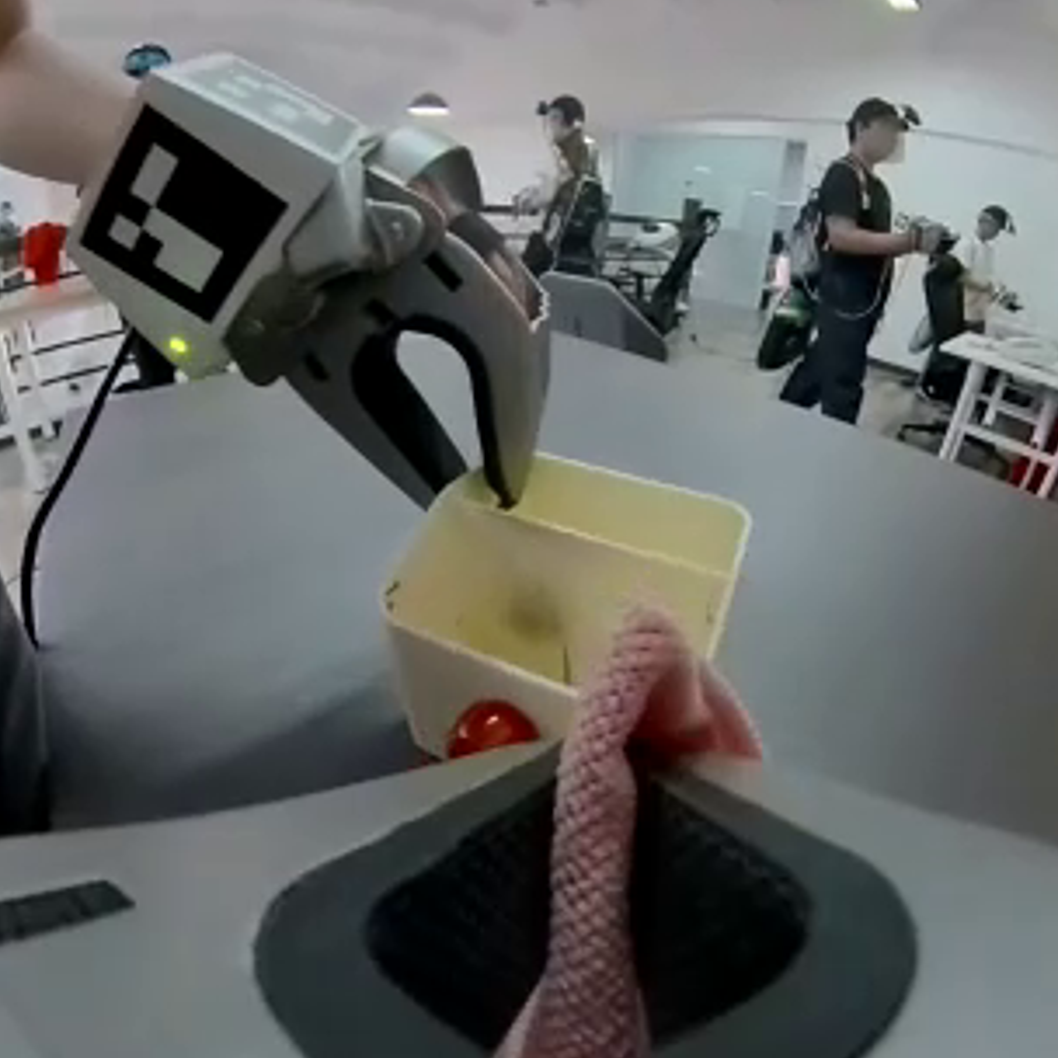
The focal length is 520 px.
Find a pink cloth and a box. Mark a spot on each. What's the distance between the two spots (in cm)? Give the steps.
Pink cloth: pixel (589, 937), depth ≈ 7.3 cm
Box: pixel (600, 544), depth ≈ 21.2 cm
Difference across the image ≈ 5.2 cm
Depth difference = 21.2 - 7.3 = 13.9 cm
Straight-line distance = √(difference across the image² + depth difference²) = √(5.2² + 13.9²) = 14.8 cm
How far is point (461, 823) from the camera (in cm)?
6.6
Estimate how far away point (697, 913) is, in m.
0.067
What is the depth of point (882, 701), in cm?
25.9
